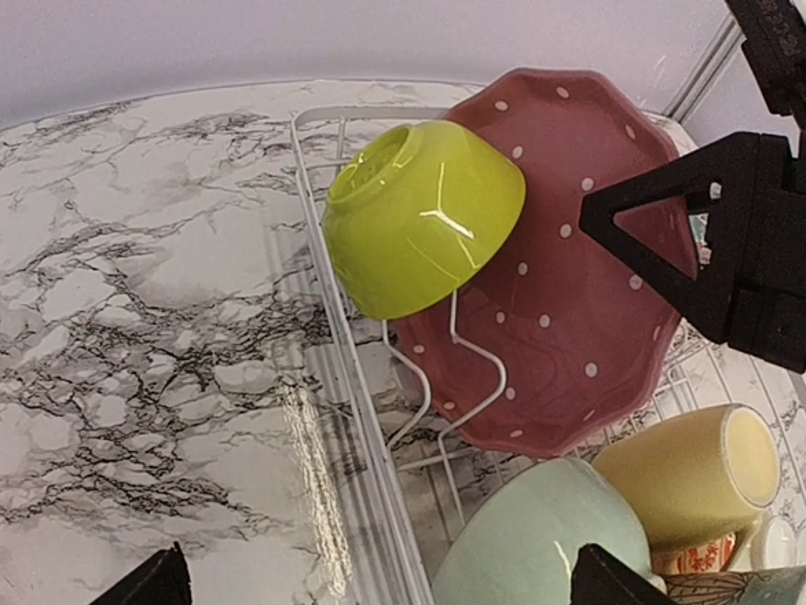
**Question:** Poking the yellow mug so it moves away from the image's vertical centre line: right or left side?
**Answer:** Left.

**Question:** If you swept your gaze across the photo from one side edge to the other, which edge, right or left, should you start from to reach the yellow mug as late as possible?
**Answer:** Left.

